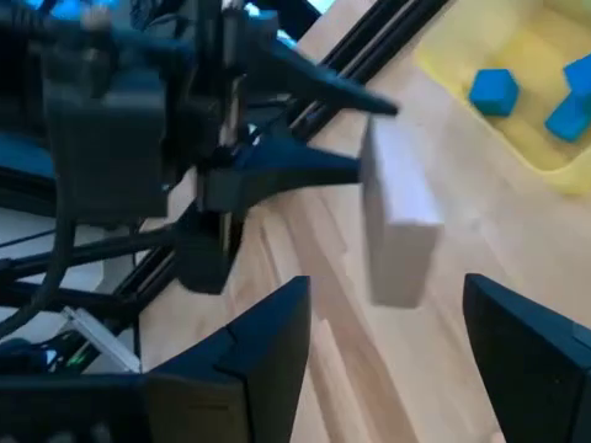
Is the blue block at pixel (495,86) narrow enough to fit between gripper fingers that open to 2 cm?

no

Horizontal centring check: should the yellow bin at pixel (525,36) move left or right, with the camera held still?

left

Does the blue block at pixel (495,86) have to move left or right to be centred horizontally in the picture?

left

